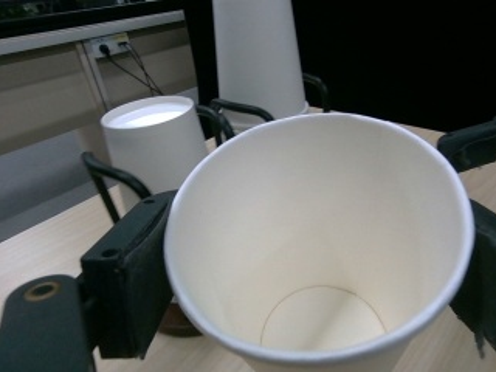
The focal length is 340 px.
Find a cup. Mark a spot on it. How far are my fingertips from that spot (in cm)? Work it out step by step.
Where the fingertips would meet: pixel (306, 208), depth ≈ 11.4 cm
Cup: pixel (321, 233), depth ≈ 12.2 cm
Forward = object depth - fingertip depth = 12.2 - 11.4 = 0.8 cm
Right of the fingertips ≈ 0.6 cm
Down from the fingertips ≈ 0.9 cm
Distance = √(forward² + right² + down²) = √(0.8² + 0.6² + 0.9²) = 1.3 cm
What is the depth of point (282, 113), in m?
0.255
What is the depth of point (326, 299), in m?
0.142
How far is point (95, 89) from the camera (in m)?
1.432
